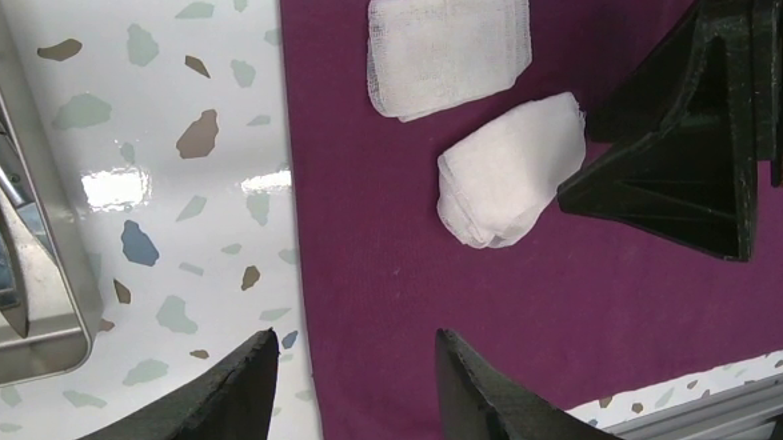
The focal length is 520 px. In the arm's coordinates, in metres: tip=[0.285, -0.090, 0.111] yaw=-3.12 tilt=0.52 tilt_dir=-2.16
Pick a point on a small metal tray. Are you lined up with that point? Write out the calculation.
Small metal tray: pixel (79, 302)
Spot straight below the gripper: (298, 219)
Error right in the image ≈ -0.088 m
Error up in the image ≈ -0.016 m
Image right, in the arm's axes = (cos(yaw), sin(yaw)) = (cos(-3.12), sin(-3.12)) = (-1.000, -0.022)
Image up, in the arm's axes = (-sin(yaw), cos(yaw)) = (0.022, -1.000)
Move = error right × image right + error up × image up = -0.088 × (-1.000, -0.022) + (-0.016) × (0.022, -1.000) = (0.088, 0.018) m
New position = tip + move = (0.285, -0.090) + (0.088, 0.018) = (0.373, -0.072) m
Length of the move = √(0.088² + 0.018²) = 0.090 m
Lined up (within 0.02 m)? 0.090 ≥ 0.02, so no
